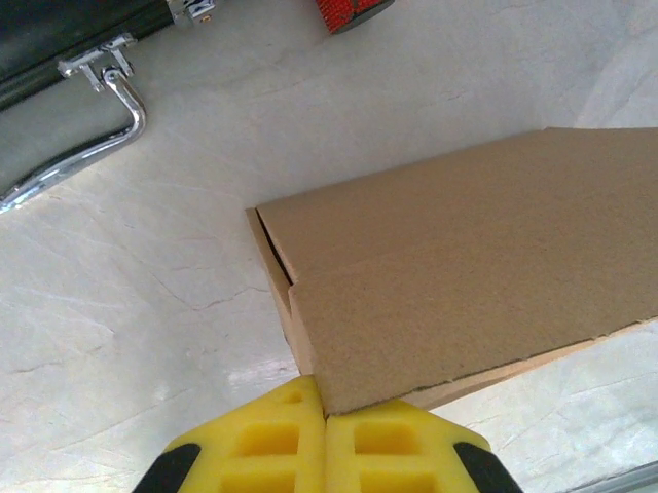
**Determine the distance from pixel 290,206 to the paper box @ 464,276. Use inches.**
~5.0in.

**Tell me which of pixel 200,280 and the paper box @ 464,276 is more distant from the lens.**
Pixel 200,280.

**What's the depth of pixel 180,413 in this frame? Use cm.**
~25.2cm.

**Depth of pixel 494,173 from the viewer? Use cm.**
~19.3cm.

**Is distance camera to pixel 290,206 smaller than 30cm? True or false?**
True.

